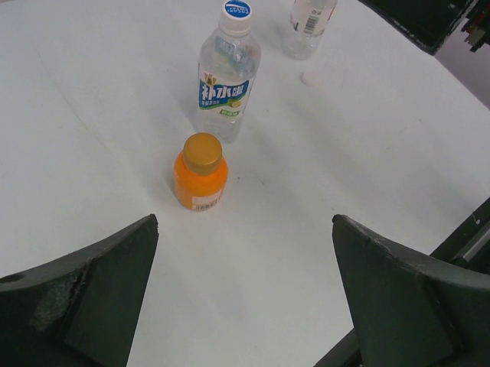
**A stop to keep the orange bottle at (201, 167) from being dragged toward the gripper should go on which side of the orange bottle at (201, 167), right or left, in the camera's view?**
right

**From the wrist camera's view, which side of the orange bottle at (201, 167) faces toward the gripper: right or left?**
right

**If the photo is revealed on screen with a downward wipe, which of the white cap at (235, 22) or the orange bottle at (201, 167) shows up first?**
the white cap

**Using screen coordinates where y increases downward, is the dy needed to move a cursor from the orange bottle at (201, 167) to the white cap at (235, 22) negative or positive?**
negative

